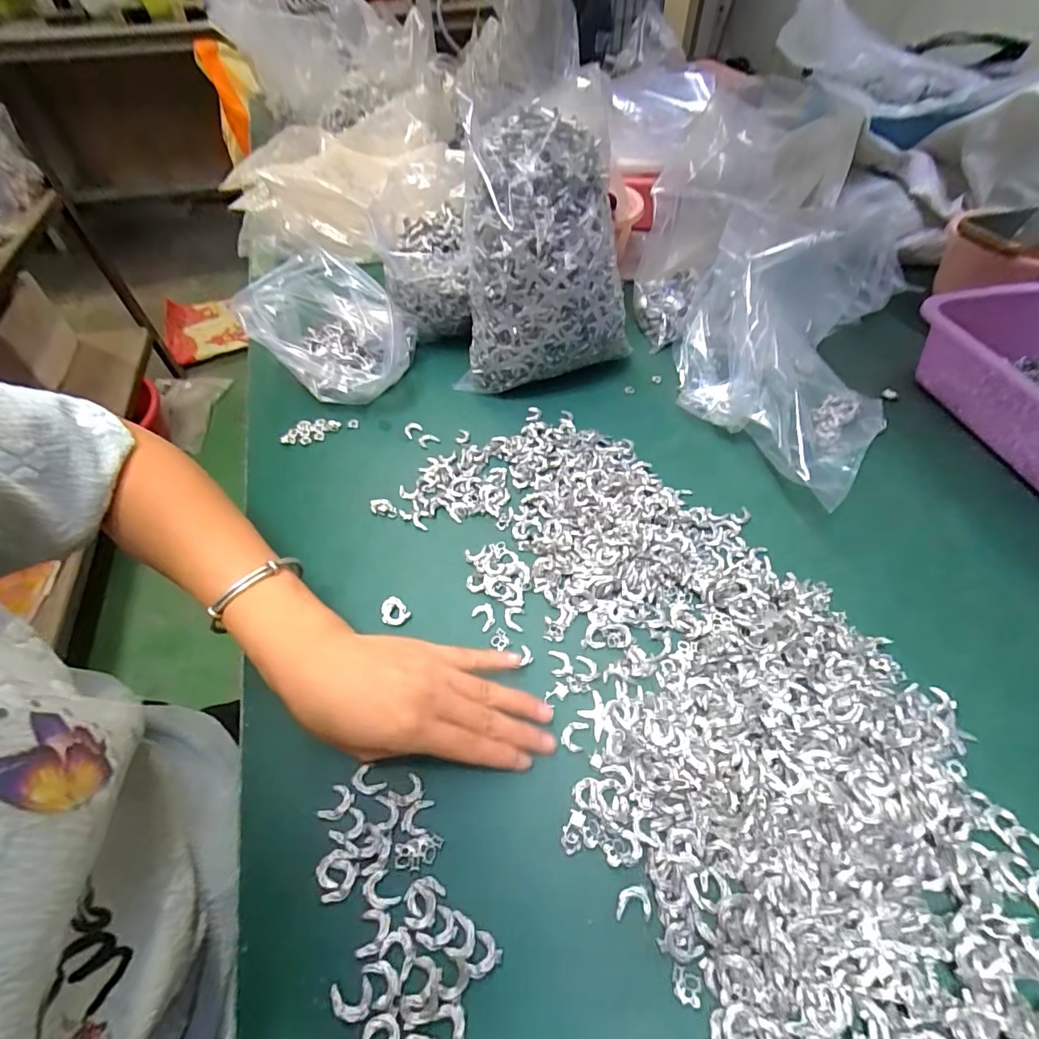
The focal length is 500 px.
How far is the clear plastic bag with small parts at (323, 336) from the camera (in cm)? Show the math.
Edges: (270, 270), (396, 384)
Real size ≈ 17.3 cm
Size in pixels = √((396 − 270)² + (384 − 270)²) = 170 px
Depth = focal length × real size / size in pixels = 500 × 17.3 / 170 = 50.9 cm
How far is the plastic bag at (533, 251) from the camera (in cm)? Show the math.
Edges: (521, 96), (546, 378)
Real size ≈ 26.2 cm
Size in pixels = √((546 − 521)² + (378 − 96)²) = 283 px
Depth = focal length × real size / size in pixels = 500 × 26.2 / 283 = 46.3 cm
